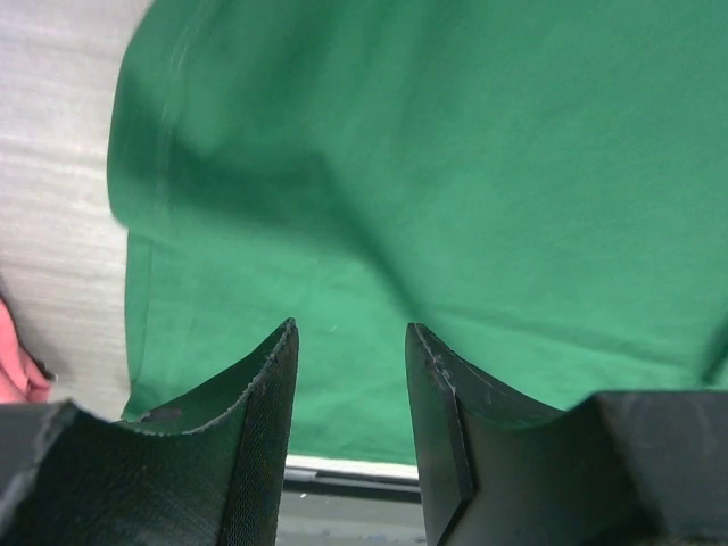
Let me know the depth of the point at (365,397). In inches, please. Answer in JSON. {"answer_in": 11.8}
Let me know the depth of the point at (643,125). In inches, please. Answer in JSON. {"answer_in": 7.6}
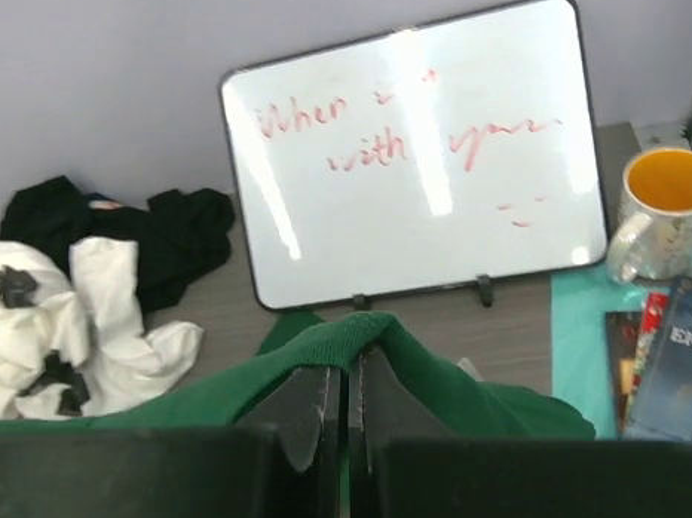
Let me know the depth of the point at (186,80). In inches, please. Answer in JSON. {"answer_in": 28.5}
Let me know the depth of the point at (524,117). In inches, please. Answer in JSON. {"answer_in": 25.0}
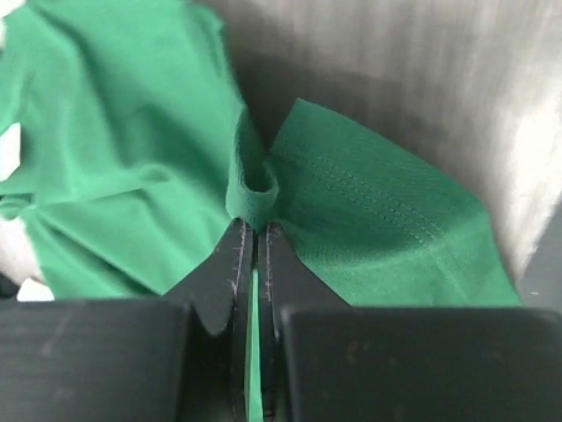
Let me know the depth of the point at (145,14). In inches, please. Answer in JSON. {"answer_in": 9.3}
Let me know the depth of the point at (95,102). In inches, please. Answer in JSON. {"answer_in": 10.6}
